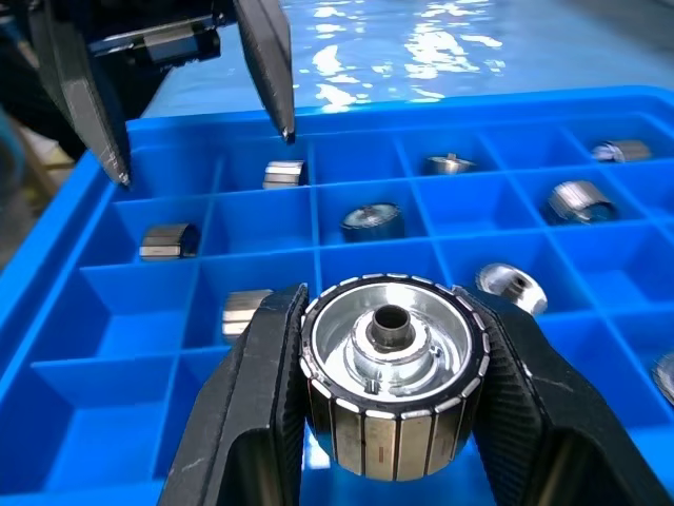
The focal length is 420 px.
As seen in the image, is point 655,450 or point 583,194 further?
point 583,194

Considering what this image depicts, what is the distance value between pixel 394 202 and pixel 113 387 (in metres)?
0.16

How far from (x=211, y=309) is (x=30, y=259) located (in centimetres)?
7.4

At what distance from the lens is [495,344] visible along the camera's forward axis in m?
0.08

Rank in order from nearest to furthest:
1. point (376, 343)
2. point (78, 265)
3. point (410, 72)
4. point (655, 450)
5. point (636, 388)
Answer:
point (376, 343) < point (655, 450) < point (636, 388) < point (78, 265) < point (410, 72)

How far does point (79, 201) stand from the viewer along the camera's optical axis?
194 millimetres

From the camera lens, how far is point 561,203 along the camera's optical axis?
0.22 metres

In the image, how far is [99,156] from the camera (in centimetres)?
11.7

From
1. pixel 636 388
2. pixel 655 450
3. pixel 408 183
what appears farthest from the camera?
pixel 408 183

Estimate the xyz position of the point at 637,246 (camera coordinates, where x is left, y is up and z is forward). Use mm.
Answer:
(-150, 4, 202)

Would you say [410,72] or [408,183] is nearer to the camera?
[408,183]

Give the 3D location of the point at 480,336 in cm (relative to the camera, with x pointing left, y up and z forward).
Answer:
(-2.7, -1.5, 7.6)

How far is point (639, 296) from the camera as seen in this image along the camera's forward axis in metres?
0.20

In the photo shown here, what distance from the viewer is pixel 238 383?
0.211ft

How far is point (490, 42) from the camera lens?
496mm

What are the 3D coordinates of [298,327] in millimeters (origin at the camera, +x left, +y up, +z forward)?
(6, -14, 82)

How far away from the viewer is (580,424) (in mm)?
58

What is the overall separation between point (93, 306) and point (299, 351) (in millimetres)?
149

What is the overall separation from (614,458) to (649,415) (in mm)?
104

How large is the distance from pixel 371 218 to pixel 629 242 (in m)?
0.13

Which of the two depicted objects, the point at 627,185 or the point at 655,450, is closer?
the point at 655,450

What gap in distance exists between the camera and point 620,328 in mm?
163

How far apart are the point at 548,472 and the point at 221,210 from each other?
7.54 inches
